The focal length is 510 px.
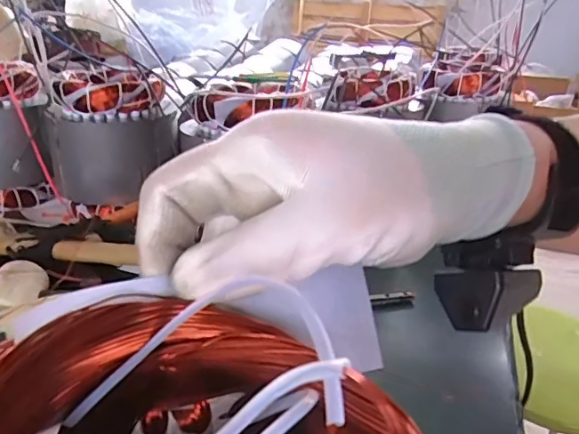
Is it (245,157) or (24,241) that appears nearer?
(245,157)

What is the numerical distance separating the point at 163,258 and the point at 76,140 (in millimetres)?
508

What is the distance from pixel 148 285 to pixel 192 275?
16 millimetres

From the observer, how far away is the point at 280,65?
1315 millimetres

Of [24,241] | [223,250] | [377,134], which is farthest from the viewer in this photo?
[24,241]

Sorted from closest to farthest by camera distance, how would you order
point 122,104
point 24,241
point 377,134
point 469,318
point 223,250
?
point 223,250, point 377,134, point 469,318, point 24,241, point 122,104

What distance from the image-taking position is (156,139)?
63.6cm

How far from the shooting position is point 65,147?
0.62 metres

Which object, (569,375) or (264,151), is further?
(569,375)

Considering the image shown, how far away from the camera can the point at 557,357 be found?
0.97 m

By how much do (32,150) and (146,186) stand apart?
569 millimetres

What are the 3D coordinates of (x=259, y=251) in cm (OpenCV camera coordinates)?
(-0.9, 1.1, 15.9)

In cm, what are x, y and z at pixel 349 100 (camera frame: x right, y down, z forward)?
(8.5, -16.5, 72.0)

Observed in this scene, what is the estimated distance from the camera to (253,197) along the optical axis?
17.6 cm

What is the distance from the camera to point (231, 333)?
156 millimetres

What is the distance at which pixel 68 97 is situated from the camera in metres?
0.60

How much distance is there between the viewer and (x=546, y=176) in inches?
9.21

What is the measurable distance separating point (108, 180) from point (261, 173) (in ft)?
1.74

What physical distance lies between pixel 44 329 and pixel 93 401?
0.083 feet

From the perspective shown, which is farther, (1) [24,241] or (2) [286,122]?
(1) [24,241]

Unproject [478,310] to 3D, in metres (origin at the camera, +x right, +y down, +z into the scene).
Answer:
(0.089, 0.044, 0.241)

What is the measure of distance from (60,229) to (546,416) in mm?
764

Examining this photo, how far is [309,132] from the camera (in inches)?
7.05
